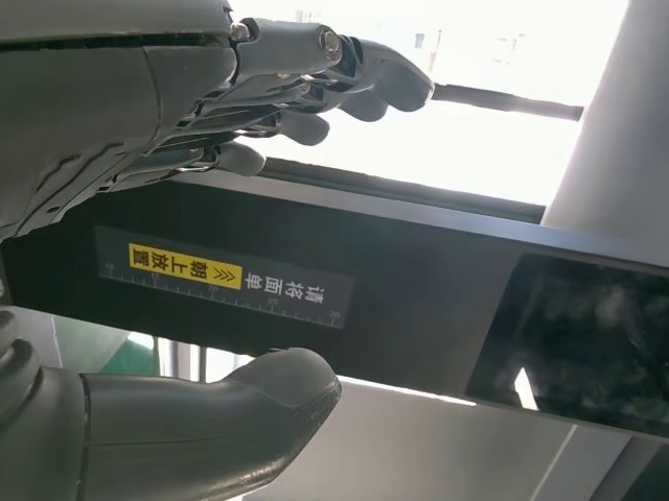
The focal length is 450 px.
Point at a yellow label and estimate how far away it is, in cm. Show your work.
Position in the image: (161, 261)
Endpoints: (130, 255), (241, 278)
Span in the image = sqrt((241 - 130)^2 + (278 - 255)^2) = 113 px
Real span ≈ 8.5 cm
Depth = focal length * real span / span in the image = 450 * 8.5 / 113 = 33.8 cm
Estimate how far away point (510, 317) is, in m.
0.297
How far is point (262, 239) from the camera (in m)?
0.305
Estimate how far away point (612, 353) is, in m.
0.296
